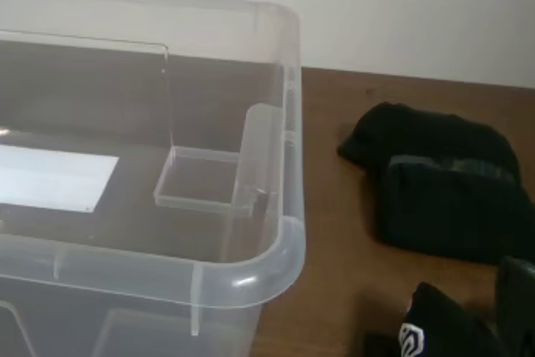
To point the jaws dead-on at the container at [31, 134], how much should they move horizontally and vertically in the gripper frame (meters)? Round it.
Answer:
Left by 0.17 m and down by 0.13 m.
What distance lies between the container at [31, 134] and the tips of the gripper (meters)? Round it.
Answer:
0.39 m.
